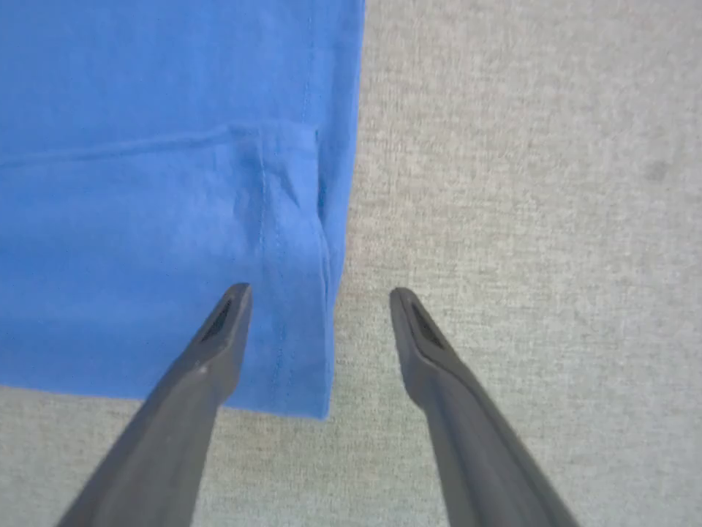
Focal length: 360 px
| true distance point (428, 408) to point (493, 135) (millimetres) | 93 |
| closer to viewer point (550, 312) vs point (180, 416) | point (180, 416) |
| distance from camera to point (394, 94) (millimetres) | 122 |
